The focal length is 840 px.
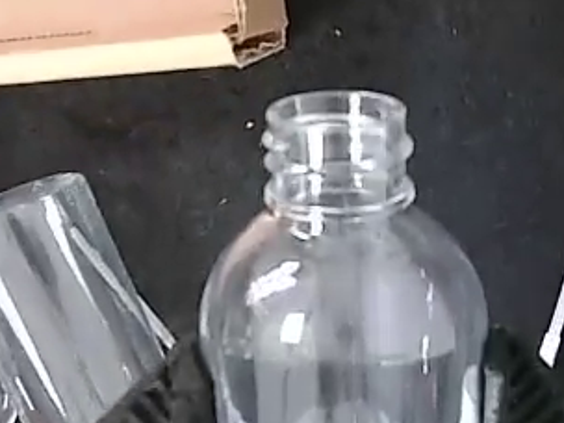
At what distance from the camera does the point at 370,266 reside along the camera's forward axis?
0.11 m

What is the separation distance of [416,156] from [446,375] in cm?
11.9

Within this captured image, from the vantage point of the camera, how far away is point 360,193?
114 millimetres

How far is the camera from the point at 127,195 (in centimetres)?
24.8

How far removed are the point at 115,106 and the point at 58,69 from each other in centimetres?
5.8

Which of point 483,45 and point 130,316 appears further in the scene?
point 130,316

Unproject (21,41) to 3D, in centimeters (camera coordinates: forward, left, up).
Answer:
(23.1, 6.6, 4.3)

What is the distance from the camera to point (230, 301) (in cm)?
12.0

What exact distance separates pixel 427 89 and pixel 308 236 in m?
0.12

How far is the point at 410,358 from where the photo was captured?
0.368 ft

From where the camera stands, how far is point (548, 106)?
0.700 feet

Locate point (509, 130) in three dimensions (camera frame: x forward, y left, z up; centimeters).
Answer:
(21.7, -6.0, 2.1)

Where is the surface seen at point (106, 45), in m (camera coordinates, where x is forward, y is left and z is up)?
(0.180, 0.035, 0.034)

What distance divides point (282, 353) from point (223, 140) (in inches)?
5.11

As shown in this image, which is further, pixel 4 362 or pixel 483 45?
pixel 4 362

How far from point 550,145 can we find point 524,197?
15mm

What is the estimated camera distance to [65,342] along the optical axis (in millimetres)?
239

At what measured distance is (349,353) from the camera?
0.367 ft

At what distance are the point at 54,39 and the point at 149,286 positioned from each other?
0.07 metres

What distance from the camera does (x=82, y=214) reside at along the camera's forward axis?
239mm
